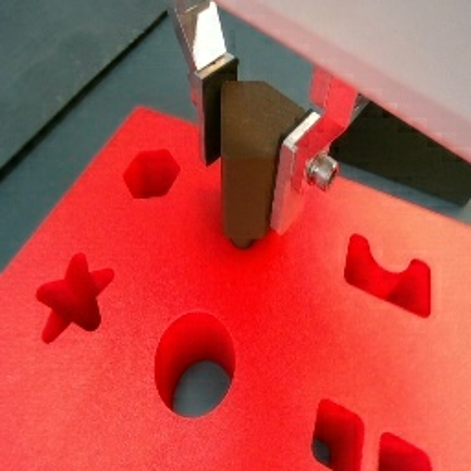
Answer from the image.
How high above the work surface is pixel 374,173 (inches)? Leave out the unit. 0.0
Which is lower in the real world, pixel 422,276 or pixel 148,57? pixel 148,57
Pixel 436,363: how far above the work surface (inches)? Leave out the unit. 1.9
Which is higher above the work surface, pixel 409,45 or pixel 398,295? pixel 409,45
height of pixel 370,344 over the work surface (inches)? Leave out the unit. 1.9
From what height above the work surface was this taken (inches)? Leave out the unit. 6.8
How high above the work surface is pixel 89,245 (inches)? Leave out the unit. 1.9
